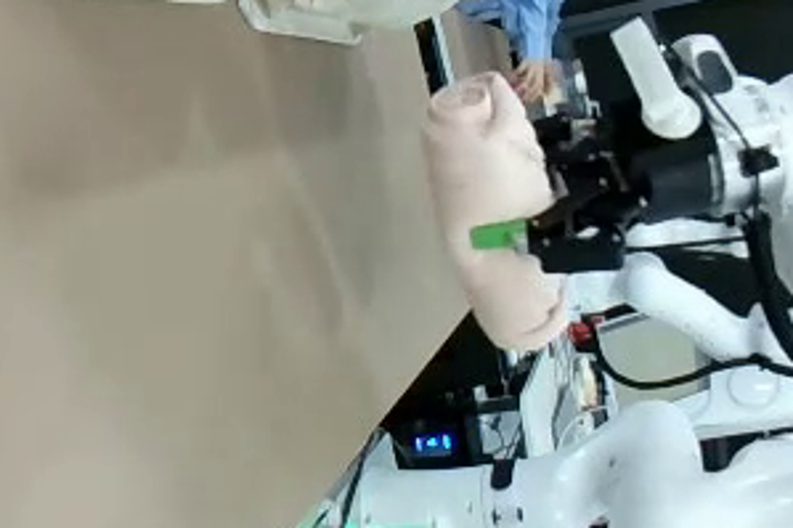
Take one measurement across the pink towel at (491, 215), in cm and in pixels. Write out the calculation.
Physical span ≈ 8.1 cm
Edges: (441, 230), (553, 198)
Span in the image = sqrt((553 - 441)^2 + (230 - 198)^2) = 116 px
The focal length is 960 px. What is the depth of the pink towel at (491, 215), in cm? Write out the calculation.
Distance = focal length * physical span / span in the image = 960 * 8.1 / 116 = 67.0 cm
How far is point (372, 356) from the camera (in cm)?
77.3
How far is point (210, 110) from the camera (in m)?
0.566
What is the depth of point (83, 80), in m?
0.440
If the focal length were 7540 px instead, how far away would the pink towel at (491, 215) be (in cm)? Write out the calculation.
Distance = focal length * physical span / span in the image = 7540 * 8.1 / 116 = 526.5 cm
